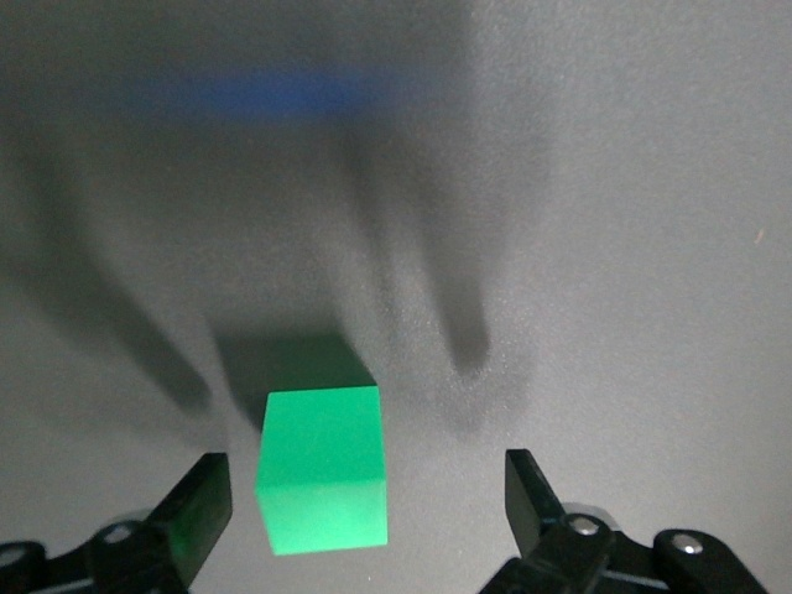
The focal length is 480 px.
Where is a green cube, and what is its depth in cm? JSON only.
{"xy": [319, 482], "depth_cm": 12.8}
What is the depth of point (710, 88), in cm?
10.7
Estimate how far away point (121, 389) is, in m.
0.144
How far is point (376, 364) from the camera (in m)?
0.148
